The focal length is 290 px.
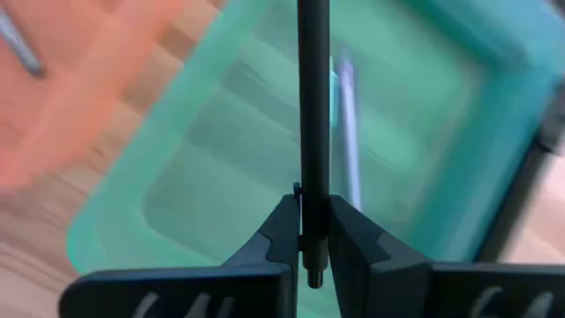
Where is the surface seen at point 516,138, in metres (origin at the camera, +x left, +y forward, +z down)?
(-0.190, 0.237, -0.018)

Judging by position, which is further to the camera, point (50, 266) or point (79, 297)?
point (50, 266)

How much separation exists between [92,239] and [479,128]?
0.999 ft

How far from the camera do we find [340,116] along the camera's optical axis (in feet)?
0.709

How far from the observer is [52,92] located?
0.566 feet

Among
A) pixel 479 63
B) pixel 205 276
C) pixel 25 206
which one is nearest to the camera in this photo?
pixel 205 276

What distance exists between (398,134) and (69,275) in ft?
0.813

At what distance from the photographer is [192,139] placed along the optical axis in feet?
0.630

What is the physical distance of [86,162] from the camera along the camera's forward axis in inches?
6.97

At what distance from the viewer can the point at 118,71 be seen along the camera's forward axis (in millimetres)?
181

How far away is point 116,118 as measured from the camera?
0.594ft

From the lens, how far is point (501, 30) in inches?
8.04

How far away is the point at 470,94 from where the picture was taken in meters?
0.244

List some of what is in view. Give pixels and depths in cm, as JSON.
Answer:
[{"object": "teal-green bin", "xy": [222, 150], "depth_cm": 19.7}, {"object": "dark pen", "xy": [313, 106], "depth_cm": 9.1}]

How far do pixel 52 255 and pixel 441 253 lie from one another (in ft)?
0.926

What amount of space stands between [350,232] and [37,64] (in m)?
0.201

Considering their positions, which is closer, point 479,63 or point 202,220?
point 202,220

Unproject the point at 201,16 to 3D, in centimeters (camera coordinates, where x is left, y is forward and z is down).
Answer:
(5.9, 19.3, -9.7)
